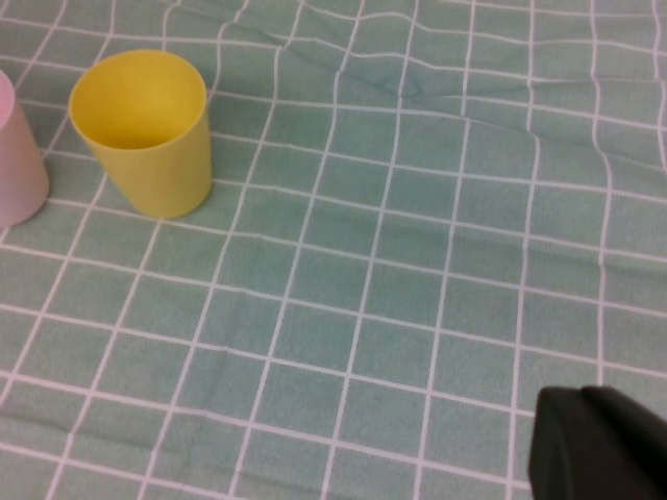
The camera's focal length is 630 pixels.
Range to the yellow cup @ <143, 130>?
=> The distance from the camera to the yellow cup @ <143, 130> is 0.419m.
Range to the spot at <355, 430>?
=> The distance from the camera to the spot at <355, 430> is 0.358m.
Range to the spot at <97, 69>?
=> The distance from the camera to the spot at <97, 69> is 0.369m.
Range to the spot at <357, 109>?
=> The distance from the camera to the spot at <357, 109> is 0.465m.
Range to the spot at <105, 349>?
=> The distance from the camera to the spot at <105, 349> is 0.378m.
